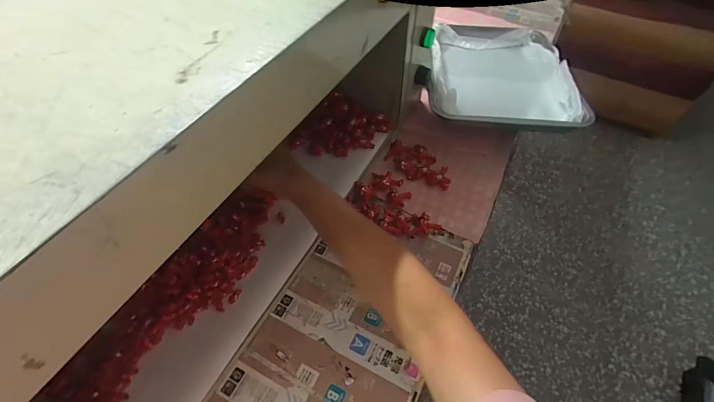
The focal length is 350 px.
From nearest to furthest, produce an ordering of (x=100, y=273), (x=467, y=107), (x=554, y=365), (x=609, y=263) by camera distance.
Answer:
(x=100, y=273)
(x=467, y=107)
(x=554, y=365)
(x=609, y=263)

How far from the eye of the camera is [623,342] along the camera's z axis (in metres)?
1.063

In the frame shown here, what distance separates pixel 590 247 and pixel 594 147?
0.609 metres

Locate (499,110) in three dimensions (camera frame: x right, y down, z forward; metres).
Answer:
(0.242, -0.153, 0.586)

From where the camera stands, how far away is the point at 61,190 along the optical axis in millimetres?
181

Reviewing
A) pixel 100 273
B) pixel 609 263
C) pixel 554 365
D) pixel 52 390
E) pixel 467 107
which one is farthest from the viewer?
pixel 609 263

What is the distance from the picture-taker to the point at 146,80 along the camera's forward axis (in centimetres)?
23.6

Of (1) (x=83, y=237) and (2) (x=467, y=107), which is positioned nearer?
(1) (x=83, y=237)

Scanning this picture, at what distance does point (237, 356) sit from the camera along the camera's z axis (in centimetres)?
39.5

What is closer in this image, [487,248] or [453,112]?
[453,112]

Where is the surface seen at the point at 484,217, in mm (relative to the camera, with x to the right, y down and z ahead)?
(189, 24, 510)

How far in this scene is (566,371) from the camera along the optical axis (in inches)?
40.18

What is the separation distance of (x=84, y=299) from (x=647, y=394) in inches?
52.66

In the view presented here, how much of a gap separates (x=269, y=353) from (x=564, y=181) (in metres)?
1.480

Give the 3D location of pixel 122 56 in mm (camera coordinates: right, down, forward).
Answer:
(-168, -103, 251)

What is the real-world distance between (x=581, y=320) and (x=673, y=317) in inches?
12.84

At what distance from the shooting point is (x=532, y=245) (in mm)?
1290

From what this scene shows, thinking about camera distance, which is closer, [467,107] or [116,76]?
[116,76]

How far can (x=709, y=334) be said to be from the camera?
1104 mm

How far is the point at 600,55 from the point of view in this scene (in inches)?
65.23

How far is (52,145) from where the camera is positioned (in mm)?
201

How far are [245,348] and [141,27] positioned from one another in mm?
334

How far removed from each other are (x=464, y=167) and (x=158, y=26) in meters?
0.437
